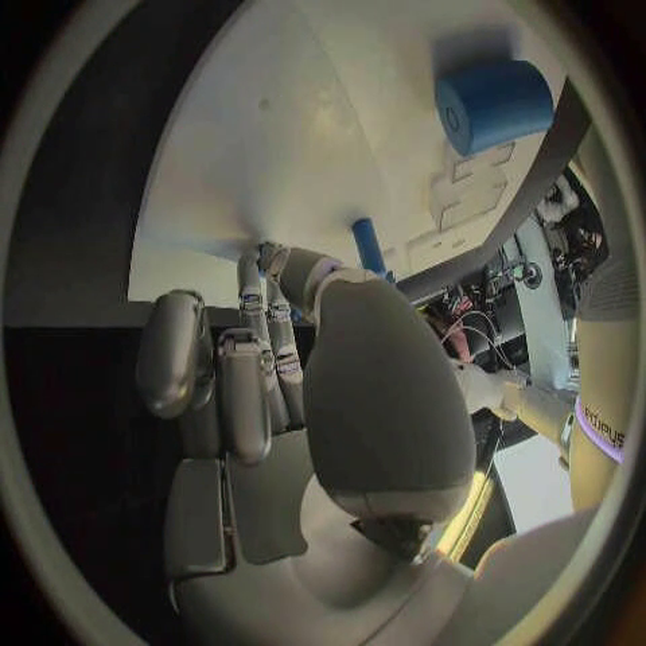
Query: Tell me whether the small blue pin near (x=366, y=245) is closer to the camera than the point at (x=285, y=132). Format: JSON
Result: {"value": false}
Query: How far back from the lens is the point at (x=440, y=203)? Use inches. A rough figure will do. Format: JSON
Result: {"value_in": 4}
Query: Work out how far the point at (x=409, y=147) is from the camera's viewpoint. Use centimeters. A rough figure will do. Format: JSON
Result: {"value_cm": 8}
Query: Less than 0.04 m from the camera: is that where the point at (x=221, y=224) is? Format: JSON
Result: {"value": false}
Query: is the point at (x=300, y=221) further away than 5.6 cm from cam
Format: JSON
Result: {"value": true}
